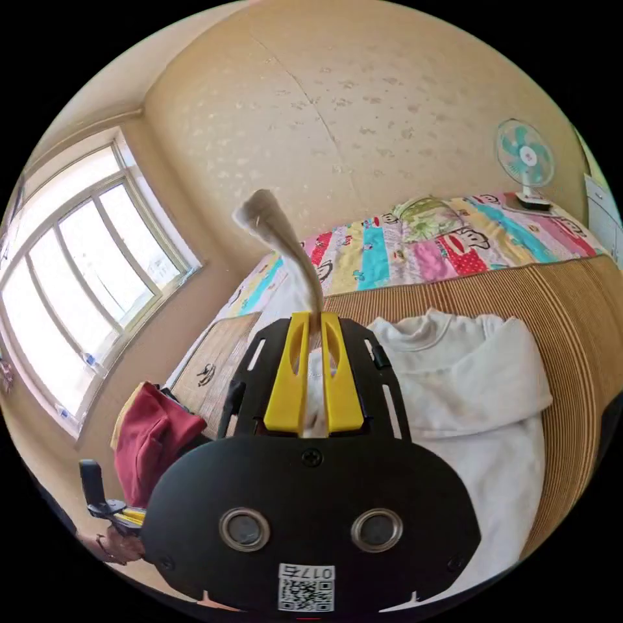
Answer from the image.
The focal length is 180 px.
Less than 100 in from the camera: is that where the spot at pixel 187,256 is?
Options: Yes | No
Yes
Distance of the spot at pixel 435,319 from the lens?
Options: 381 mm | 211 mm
381 mm
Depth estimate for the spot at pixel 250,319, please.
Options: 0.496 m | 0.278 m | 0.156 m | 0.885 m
0.885 m
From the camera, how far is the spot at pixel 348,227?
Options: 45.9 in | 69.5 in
45.9 in
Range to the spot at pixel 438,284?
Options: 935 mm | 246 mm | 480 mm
480 mm
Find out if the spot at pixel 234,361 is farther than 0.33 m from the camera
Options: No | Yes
Yes
